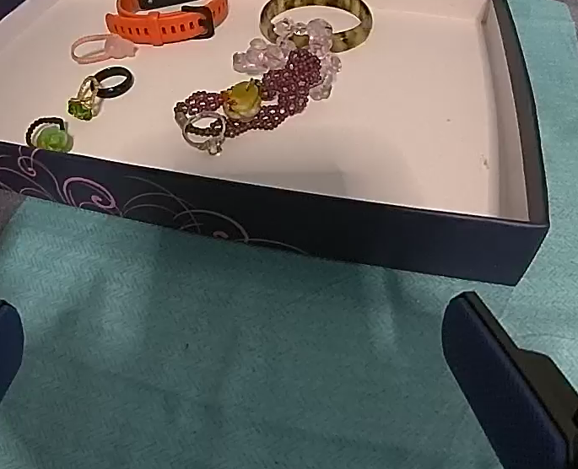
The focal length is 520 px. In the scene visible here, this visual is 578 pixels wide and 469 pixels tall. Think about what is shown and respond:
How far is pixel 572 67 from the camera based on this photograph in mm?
241

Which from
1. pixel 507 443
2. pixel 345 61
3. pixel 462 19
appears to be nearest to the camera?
pixel 507 443

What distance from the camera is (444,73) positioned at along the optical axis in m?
0.239

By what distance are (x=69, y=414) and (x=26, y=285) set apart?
0.179 feet

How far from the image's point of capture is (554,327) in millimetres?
153

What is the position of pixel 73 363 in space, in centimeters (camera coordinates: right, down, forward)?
(-6.7, 4.3, 15.1)

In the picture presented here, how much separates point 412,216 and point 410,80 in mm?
114

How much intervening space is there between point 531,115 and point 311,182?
3.48 inches

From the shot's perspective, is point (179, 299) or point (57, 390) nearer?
point (57, 390)

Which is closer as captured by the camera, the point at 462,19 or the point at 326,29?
the point at 326,29

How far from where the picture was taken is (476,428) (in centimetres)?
13.6

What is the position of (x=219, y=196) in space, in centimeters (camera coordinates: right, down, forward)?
(-2.2, -1.2, 16.2)

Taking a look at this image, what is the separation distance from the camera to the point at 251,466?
132 millimetres

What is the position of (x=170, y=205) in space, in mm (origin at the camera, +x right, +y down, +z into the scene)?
(-40, -10, 172)

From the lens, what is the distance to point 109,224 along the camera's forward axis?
0.609 ft

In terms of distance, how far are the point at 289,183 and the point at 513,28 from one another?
13.2 centimetres

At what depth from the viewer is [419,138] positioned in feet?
0.690

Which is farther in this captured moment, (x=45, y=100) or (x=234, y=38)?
(x=234, y=38)

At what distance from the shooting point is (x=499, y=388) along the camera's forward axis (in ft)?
0.282

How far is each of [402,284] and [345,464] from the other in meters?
0.062

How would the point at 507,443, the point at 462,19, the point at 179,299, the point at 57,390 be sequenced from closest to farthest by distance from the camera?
the point at 507,443 → the point at 57,390 → the point at 179,299 → the point at 462,19

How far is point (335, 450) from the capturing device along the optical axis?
135mm

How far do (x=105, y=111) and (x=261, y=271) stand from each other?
0.384 ft
